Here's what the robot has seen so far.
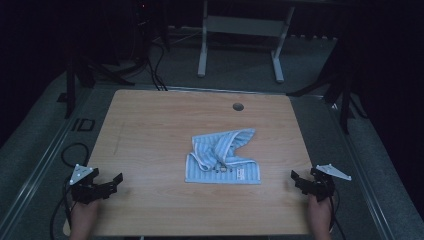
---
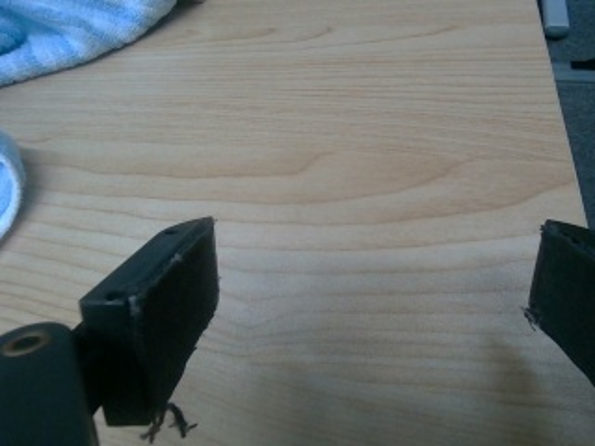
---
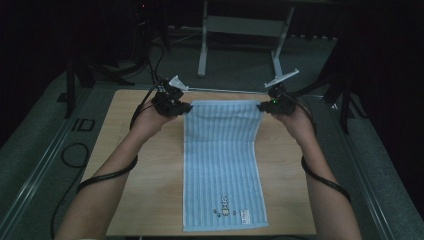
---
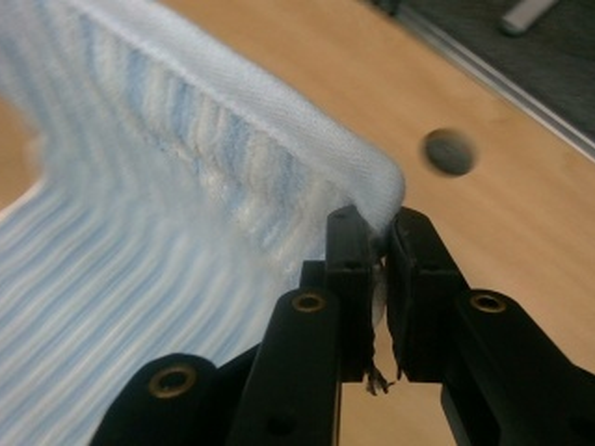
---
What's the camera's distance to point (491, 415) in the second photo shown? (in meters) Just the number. 0.098
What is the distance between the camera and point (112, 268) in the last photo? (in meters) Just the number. 0.312
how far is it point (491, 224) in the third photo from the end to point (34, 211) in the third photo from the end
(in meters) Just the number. 0.178
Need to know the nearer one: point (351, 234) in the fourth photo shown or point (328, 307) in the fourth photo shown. point (328, 307) in the fourth photo shown
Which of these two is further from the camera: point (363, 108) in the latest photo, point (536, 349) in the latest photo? point (363, 108) in the latest photo
